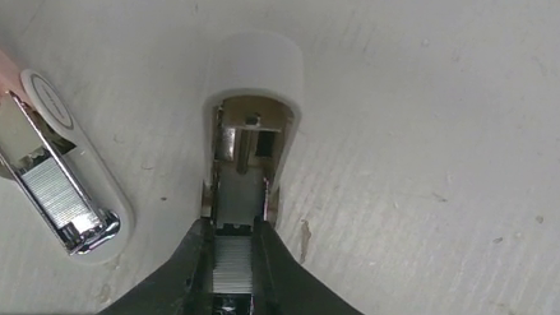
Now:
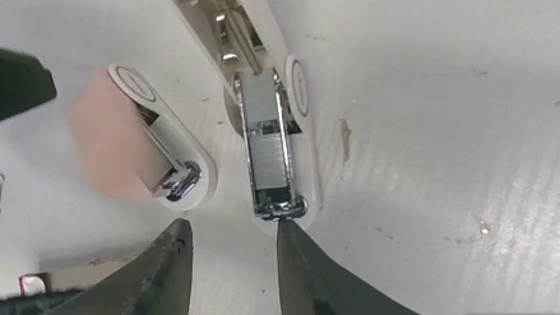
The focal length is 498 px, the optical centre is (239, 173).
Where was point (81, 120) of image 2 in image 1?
moved
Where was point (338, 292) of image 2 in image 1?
on the gripper
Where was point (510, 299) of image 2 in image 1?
out of view
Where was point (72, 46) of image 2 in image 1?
out of view
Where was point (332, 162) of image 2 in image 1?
hidden
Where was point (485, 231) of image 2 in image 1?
out of view
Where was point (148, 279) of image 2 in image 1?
on the gripper
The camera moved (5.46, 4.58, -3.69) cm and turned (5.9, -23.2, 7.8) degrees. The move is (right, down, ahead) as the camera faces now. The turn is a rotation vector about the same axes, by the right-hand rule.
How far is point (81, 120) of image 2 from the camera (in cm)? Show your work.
In image 1: it moved, so can't triangulate
Depth by eye ≈ 17.8 cm
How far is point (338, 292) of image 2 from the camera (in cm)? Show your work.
In image 1: it moves with the camera, so can't triangulate
Depth by eye ≈ 9.1 cm
